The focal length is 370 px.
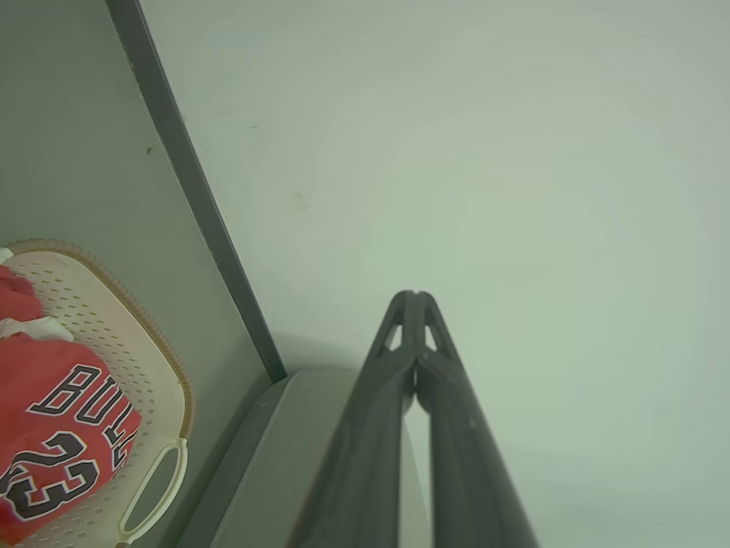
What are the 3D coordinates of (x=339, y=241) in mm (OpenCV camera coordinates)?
(-42, -57, 671)

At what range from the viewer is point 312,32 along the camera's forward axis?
52.7 cm

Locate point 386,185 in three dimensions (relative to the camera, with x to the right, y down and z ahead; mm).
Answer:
(37, -140, 589)

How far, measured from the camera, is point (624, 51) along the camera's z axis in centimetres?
38.6

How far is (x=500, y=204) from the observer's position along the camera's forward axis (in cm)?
50.9

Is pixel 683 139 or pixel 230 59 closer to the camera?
pixel 683 139

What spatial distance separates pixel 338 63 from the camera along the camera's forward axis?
538mm

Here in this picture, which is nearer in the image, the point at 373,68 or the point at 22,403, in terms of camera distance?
the point at 22,403

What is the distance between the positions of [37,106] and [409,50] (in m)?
0.47

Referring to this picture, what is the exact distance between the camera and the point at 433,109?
19.50 inches

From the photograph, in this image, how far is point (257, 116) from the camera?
1.953 ft

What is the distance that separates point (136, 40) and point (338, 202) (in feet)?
1.23

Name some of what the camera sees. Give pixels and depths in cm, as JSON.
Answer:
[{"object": "clothing", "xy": [12, 426], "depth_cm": 32.3}]

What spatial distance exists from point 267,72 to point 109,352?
427 millimetres

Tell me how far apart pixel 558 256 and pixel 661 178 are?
15.9 centimetres

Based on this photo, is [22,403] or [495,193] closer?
[22,403]

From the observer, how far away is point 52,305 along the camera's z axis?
0.38 meters

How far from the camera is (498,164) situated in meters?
0.49
